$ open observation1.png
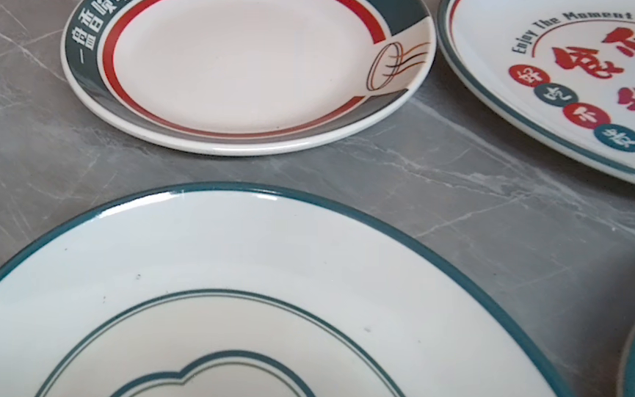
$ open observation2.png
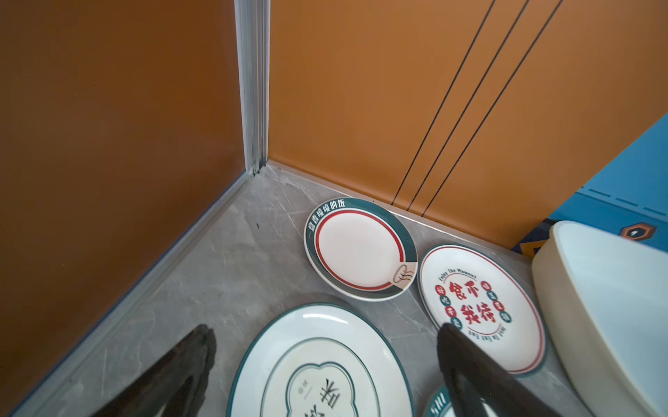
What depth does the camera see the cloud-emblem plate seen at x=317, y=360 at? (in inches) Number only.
11.6
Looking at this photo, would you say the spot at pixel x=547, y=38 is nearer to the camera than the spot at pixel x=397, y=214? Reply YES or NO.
YES
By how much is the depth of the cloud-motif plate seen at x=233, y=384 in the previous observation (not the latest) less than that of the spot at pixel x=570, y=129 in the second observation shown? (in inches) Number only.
7.7
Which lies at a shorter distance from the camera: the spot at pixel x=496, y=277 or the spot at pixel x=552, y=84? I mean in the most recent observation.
spot at pixel x=552, y=84
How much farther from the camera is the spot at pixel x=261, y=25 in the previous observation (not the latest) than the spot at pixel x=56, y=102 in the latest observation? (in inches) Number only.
5.1
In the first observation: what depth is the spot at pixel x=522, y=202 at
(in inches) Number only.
9.9
